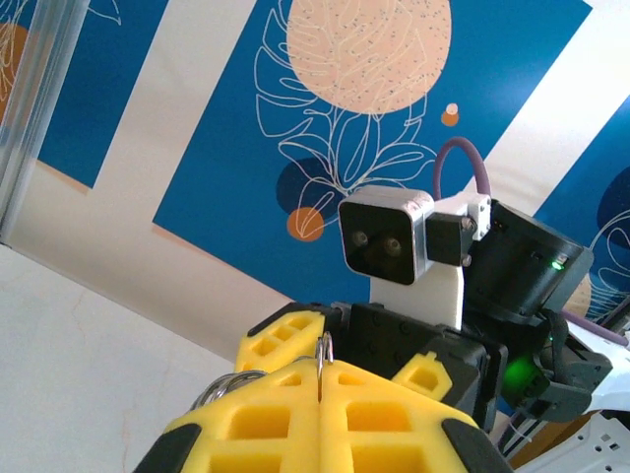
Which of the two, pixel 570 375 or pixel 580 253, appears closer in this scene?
pixel 580 253

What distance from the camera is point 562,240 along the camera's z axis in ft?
0.70

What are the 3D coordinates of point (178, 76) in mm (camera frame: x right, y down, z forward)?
(-209, -243, 587)

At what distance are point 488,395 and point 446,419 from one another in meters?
0.13

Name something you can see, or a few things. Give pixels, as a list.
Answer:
- small wire ring [324,353]

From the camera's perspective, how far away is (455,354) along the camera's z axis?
16.0 cm

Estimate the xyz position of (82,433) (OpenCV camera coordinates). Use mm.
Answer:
(-264, 223, 434)

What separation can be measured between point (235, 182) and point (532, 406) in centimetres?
51.0

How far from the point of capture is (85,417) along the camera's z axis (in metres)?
0.45

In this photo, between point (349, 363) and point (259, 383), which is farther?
point (349, 363)

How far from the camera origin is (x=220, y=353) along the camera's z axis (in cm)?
73.5

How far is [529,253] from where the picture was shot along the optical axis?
0.22 meters

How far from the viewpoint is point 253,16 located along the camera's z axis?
1.829 ft

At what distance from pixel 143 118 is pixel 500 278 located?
0.58 meters

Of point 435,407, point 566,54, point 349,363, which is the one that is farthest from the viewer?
point 566,54

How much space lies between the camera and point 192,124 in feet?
2.00

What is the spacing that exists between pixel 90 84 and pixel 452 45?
1.811 feet

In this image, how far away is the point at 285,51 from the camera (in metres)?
0.57
